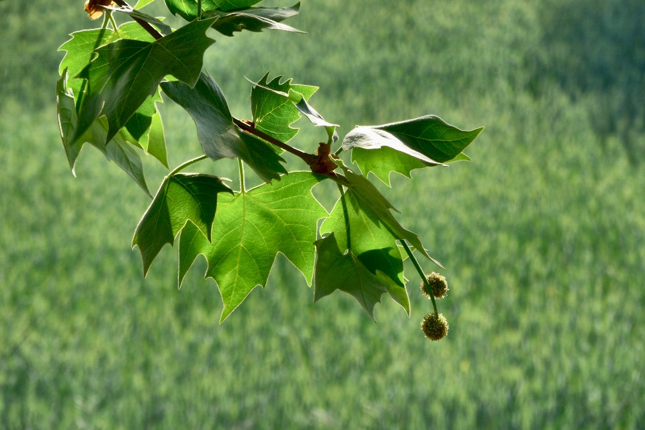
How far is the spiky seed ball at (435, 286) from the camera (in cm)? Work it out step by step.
Edge pixels: (420, 285), (448, 285)
Physical size ≈ 2.2 cm
Apparent size = 448 - 420 = 28 px
Focal length ≈ 3140 px
Distance from the camera = focal length × physical size / apparent size = 3140 × 2.2 / 28 = 246.7 cm
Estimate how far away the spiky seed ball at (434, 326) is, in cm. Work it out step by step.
Edge pixels: (433, 312), (433, 341)
Physical size ≈ 2.3 cm
Apparent size = 341 - 312 = 29 px
Distance from the camera = focal length × physical size / apparent size = 3140 × 2.3 / 29 = 249.0 cm
